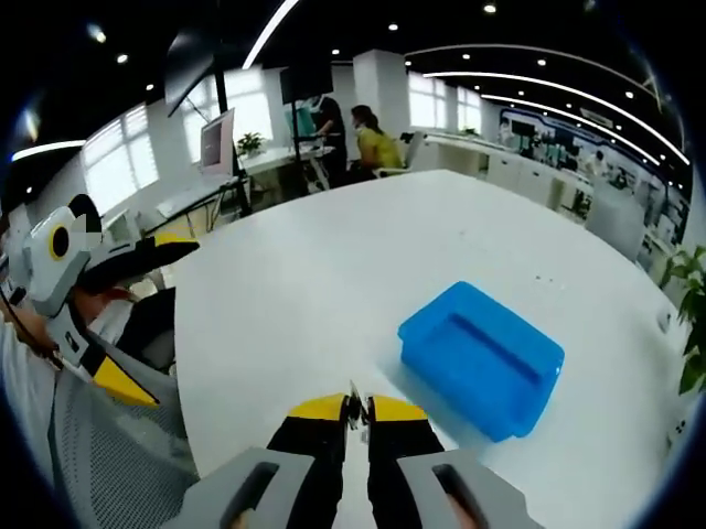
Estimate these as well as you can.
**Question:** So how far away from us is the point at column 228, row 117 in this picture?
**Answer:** 51.7 centimeters

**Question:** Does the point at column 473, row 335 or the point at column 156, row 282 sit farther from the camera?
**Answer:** the point at column 156, row 282

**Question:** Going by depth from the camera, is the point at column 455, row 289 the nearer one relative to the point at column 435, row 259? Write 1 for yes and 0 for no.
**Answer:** 1

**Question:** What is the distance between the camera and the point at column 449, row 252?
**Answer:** 42.3 centimeters

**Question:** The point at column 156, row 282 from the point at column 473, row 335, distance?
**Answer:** 97.2 centimeters

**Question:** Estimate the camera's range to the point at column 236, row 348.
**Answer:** 27.5 centimeters

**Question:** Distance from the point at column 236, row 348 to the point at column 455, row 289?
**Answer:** 29.4 centimeters

